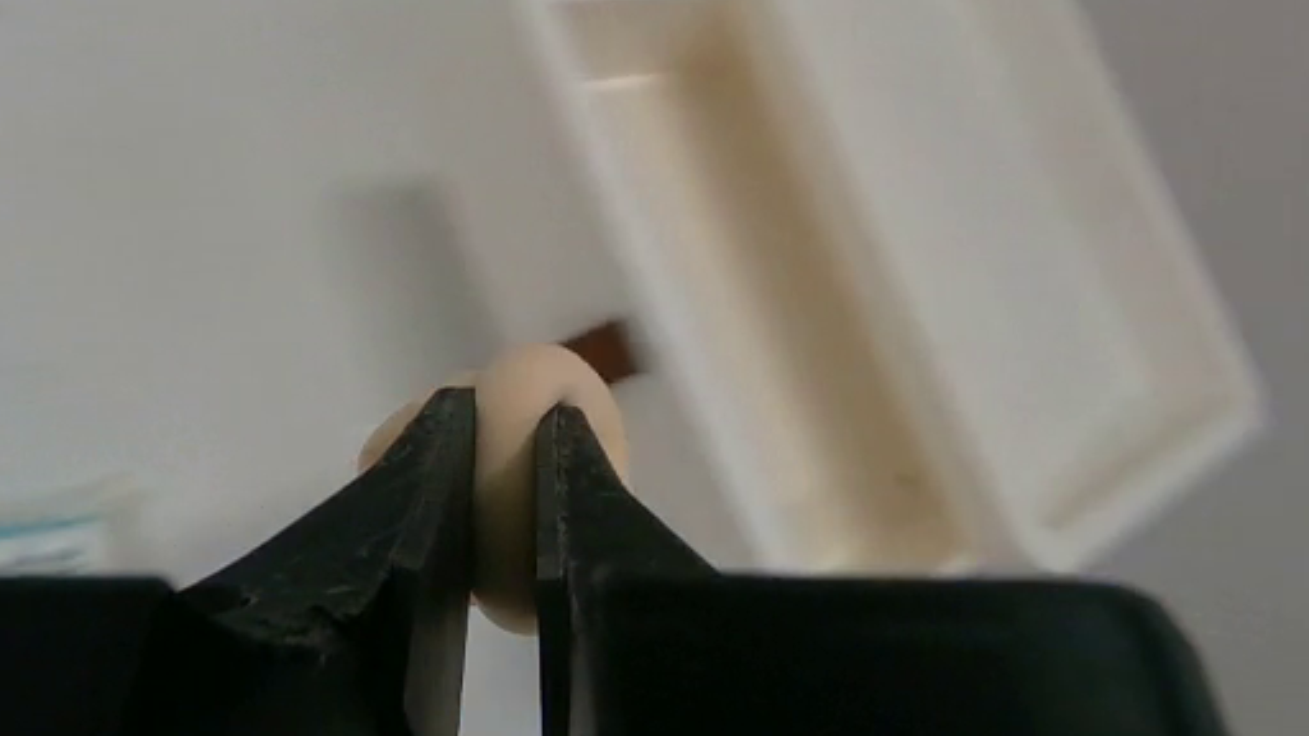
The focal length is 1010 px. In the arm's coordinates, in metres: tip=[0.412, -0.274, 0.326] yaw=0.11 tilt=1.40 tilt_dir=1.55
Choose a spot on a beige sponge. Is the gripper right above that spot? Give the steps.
Beige sponge: pixel (510, 481)
Where the gripper would land: (36, 655)
Error right in the image ≈ -0.003 m
Error up in the image ≈ -0.011 m (measured in the arm's xy plane; from this camera angle, the point appears above the landing spot)
Image right, in the arm's axes = (cos(yaw), sin(yaw)) = (cos(0.11), sin(0.11)) = (0.994, 0.110)
Image up, in the arm's axes = (-sin(yaw), cos(yaw)) = (-0.110, 0.994)
Move = error right · image right + error up · image up = -0.003 · (0.994, 0.110) + (-0.011) · (-0.110, 0.994) = (-0.002, -0.011) m
New position = tip + move = (0.412, -0.274) + (-0.002, -0.011) = (0.410, -0.285) m
Distance to move = √((-0.002)² + (-0.011)²) = 0.011 m
Lined up (within 0.02 m)? 0.011 < 0.02, so yes
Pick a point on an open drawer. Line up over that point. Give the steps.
Open drawer: pixel (612, 177)
Where the gripper would land: (36, 655)
Error right in the image ≈ 0.094 m
Error up in the image ≈ 0.131 m
Image right, in the arm's axes = (cos(yaw), sin(yaw)) = (cos(0.11), sin(0.11)) = (0.994, 0.110)
Image up, in the arm's axes = (-sin(yaw), cos(yaw)) = (-0.110, 0.994)
Move = error right · image right + error up · image up = 0.094 · (0.994, 0.110) + 0.131 · (-0.110, 0.994) = (0.079, 0.141) m
New position = tip + move = (0.412, -0.274) + (0.079, 0.141) = (0.491, -0.133) m
Distance to move = √(0.079² + 0.141²) = 0.162 m
Already lined up (within 0.02 m)? 0.162 ≥ 0.02, so no
